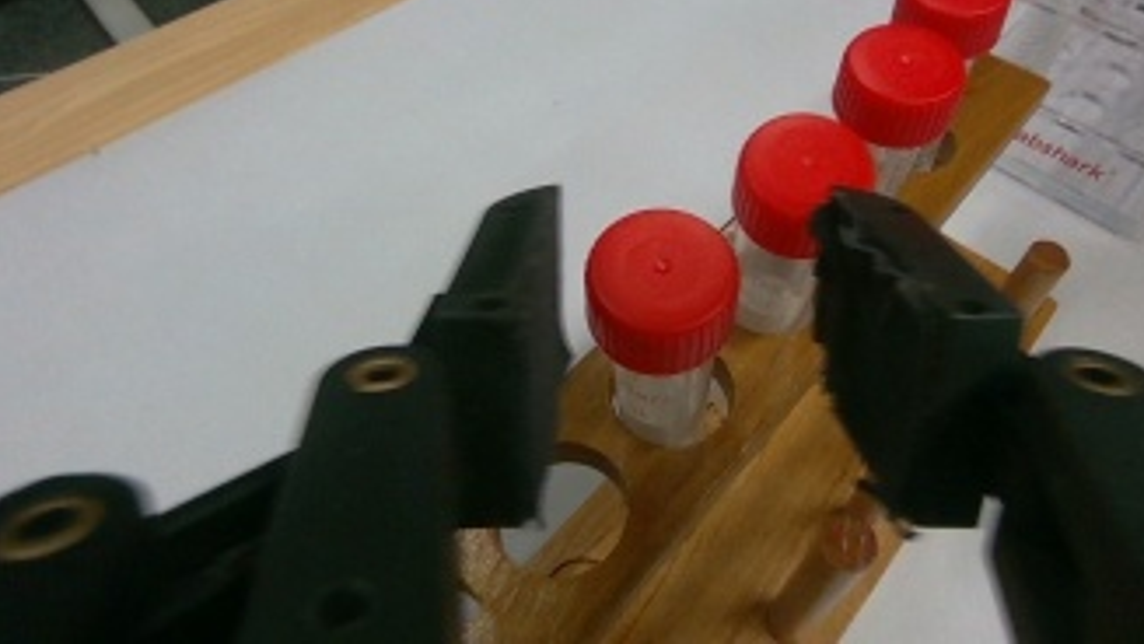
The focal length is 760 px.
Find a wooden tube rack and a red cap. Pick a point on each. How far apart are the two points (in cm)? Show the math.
Wooden tube rack: pixel (666, 565), depth ≈ 12.6 cm
Red cap: pixel (662, 260), depth ≈ 10.1 cm
Gap in the image plane ≈ 5.2 cm
Depth gap = 12.6 − 10.1 = 2.5 cm
Total distance = √(gap in the image plane² + depth gap²) = √(5.2² + 2.5²) = 5.8 cm
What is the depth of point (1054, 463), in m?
0.061
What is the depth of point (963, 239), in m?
0.275
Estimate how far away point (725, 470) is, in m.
0.131
